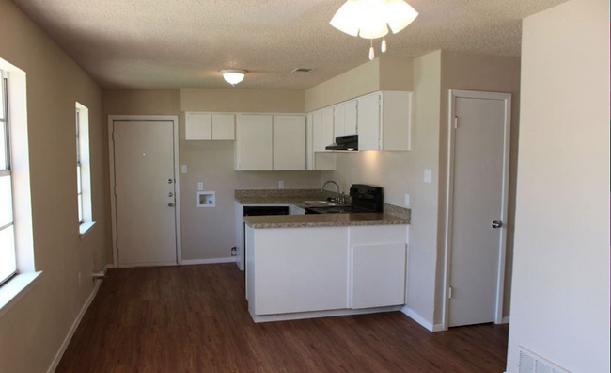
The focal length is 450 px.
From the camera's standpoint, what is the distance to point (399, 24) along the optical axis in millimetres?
2203

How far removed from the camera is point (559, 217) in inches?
101

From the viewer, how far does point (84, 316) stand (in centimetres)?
411

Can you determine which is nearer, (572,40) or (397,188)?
(572,40)

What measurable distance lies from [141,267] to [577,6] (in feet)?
18.0

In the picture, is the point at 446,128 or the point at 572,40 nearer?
the point at 572,40

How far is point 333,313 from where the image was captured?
13.6 feet

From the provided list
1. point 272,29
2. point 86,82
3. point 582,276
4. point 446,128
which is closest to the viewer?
point 582,276

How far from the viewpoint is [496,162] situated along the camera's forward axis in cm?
385

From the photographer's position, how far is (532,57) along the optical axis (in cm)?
275

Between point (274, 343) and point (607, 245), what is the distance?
2.40 metres

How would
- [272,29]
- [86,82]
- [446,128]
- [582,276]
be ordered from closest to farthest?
[582,276]
[272,29]
[446,128]
[86,82]

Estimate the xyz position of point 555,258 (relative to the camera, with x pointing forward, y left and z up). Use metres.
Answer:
(2.60, -1.44, -0.42)

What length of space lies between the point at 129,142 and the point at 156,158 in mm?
393

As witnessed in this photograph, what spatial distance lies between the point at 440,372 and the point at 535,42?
2.24m

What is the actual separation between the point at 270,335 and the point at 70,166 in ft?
7.09

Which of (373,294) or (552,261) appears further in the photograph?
(373,294)

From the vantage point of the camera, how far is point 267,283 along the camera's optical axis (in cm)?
392

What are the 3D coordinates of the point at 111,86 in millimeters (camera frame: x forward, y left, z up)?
(5477, 2363, 1219)

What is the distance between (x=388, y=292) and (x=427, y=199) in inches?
38.5

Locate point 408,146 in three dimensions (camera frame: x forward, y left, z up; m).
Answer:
(4.04, -0.92, 0.36)

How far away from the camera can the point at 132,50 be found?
3615 millimetres

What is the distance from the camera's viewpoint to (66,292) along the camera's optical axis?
137 inches
